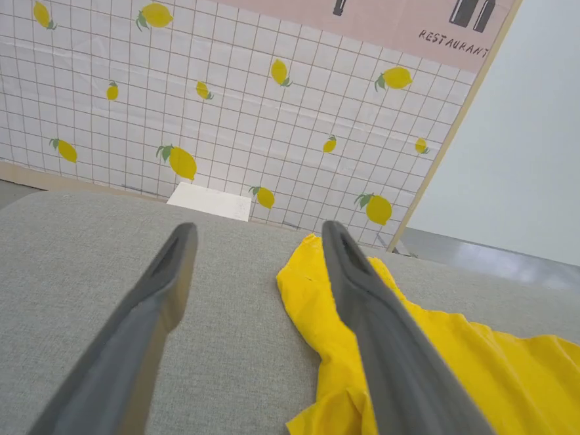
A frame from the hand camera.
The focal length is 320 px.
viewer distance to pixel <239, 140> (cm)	85.3
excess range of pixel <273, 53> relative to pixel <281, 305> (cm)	43.4
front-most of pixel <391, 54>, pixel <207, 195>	pixel <391, 54>
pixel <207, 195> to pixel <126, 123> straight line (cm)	29.4
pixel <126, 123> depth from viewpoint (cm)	80.8
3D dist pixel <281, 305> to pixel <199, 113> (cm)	65.0
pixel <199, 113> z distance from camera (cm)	80.8
